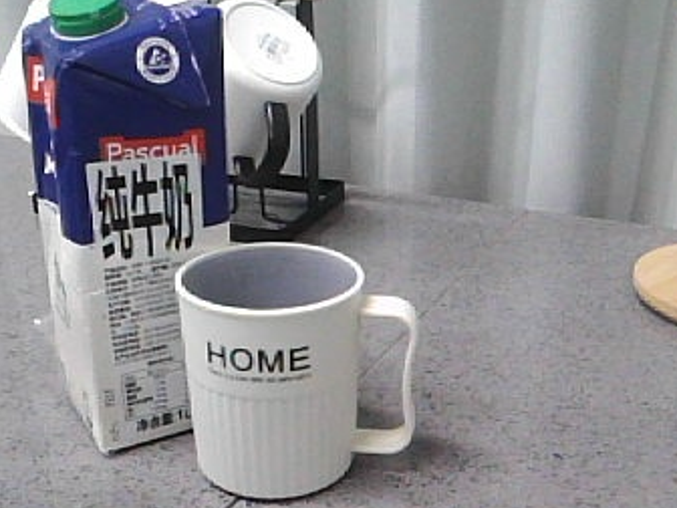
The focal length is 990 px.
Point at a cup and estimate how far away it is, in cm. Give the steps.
Position in the image: (244, 398)
Edge pixels: (288, 243), (319, 489)
Span in the image = sqrt((319 - 288)^2 + (489 - 243)^2) = 248 px
True span: about 11.5 cm
Distance from the camera = focal length * true span / span in the image = 990 * 11.5 / 248 = 45.9 cm
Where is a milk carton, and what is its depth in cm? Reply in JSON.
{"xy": [119, 65], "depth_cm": 40.2}
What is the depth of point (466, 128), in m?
0.842
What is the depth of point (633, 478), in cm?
46.9
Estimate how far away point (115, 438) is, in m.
0.483
